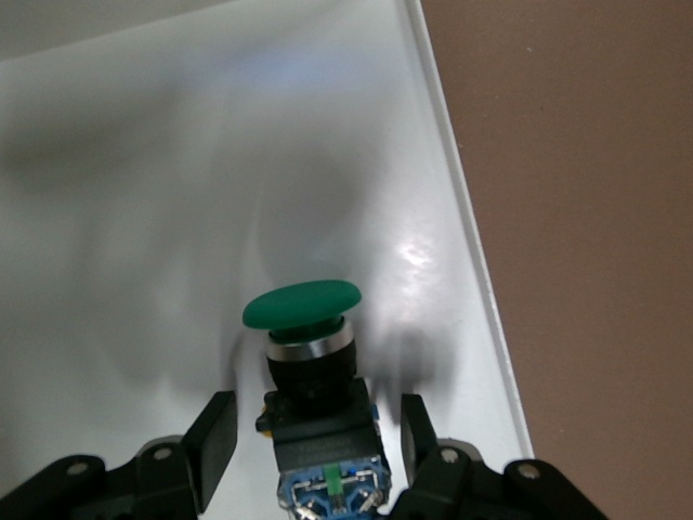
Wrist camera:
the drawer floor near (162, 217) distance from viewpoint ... 151 millimetres.
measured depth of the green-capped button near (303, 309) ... 125 millimetres.
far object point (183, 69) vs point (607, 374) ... Point (607, 374).
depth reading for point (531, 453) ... 238 millimetres.
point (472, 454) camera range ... 116 millimetres.
